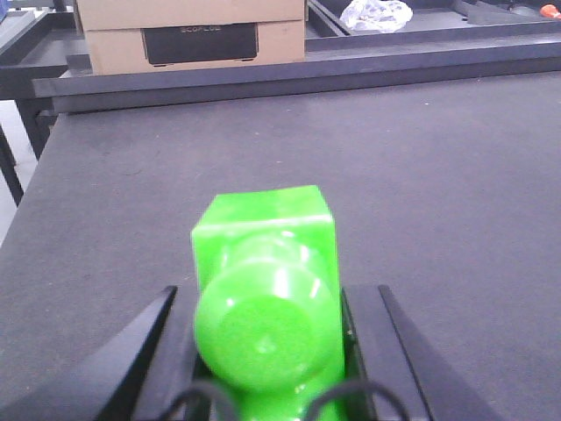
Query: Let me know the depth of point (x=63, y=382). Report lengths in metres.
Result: 0.077
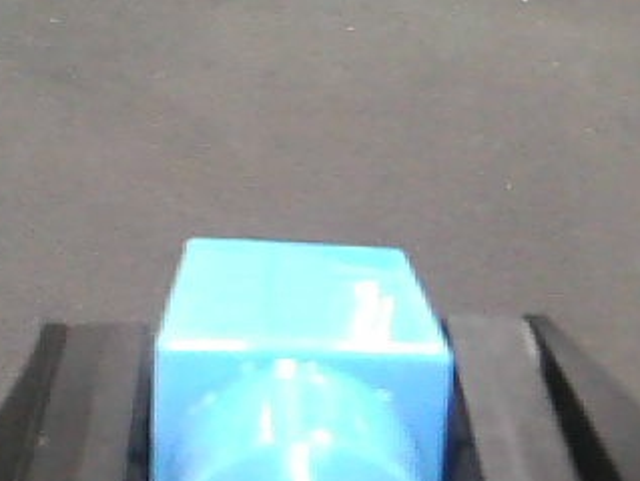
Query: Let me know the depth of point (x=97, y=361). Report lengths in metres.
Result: 0.106
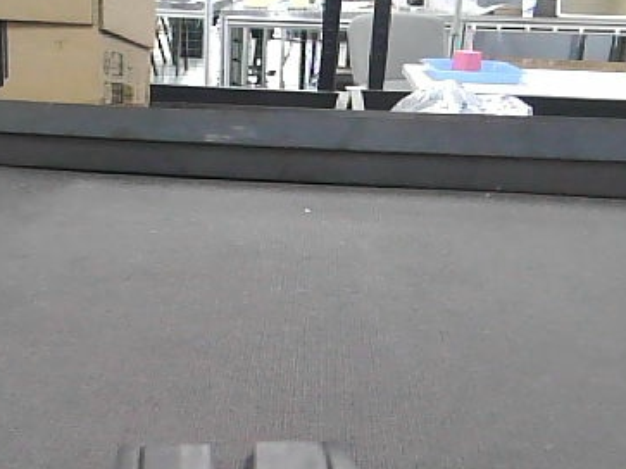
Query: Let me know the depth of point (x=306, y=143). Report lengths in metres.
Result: 0.996
